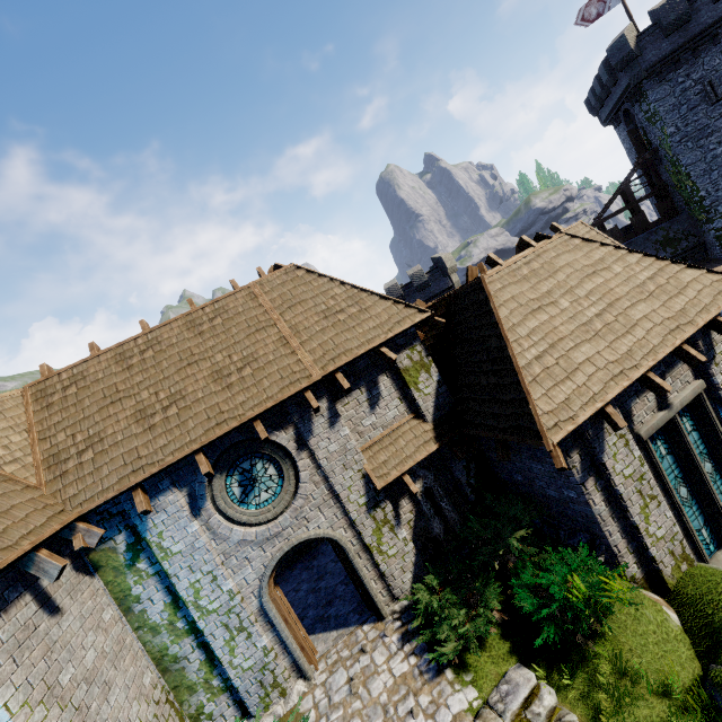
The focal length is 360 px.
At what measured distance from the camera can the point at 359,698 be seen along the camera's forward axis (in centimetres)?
731

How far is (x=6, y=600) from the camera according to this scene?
17.4 ft

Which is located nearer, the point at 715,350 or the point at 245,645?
the point at 245,645

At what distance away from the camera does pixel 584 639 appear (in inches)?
252

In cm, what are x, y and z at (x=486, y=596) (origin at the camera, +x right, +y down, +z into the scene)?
(263, 491, 754)

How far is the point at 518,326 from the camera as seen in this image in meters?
8.08

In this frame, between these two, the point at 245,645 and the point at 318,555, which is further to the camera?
the point at 318,555

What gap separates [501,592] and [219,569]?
6.16 meters

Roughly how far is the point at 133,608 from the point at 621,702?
30.2 ft

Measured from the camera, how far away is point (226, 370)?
866 cm

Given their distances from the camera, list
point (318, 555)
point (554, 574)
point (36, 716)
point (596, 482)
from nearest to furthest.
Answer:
point (36, 716), point (554, 574), point (596, 482), point (318, 555)

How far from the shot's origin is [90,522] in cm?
744

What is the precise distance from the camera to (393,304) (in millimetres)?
9672

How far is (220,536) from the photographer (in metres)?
7.99

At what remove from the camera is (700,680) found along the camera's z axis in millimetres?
5977

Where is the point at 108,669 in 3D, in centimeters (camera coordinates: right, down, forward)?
(-447, 547, 640)

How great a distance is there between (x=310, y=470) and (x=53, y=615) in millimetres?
4961

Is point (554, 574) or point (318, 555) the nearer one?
point (554, 574)

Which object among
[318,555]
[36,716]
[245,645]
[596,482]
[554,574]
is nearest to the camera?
[36,716]

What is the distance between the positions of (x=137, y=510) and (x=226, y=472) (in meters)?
1.83

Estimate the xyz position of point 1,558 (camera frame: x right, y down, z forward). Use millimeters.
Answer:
(-4969, 2738, 4992)

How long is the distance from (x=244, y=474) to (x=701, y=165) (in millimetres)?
35171

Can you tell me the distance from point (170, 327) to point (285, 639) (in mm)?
7934
